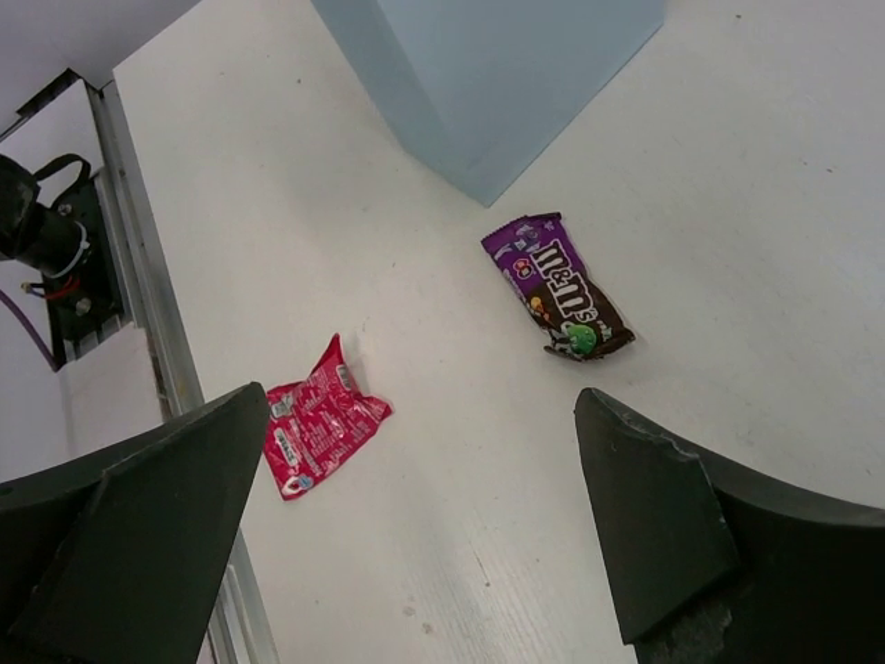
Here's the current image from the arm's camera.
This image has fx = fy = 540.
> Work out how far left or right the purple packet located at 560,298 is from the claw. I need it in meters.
right by 0.083 m
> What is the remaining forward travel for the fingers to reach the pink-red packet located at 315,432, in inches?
4.7 in
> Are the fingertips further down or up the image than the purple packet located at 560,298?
down
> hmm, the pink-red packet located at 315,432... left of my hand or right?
left
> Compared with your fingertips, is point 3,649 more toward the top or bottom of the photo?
bottom
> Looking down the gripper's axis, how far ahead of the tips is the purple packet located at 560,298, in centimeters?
16.8 cm
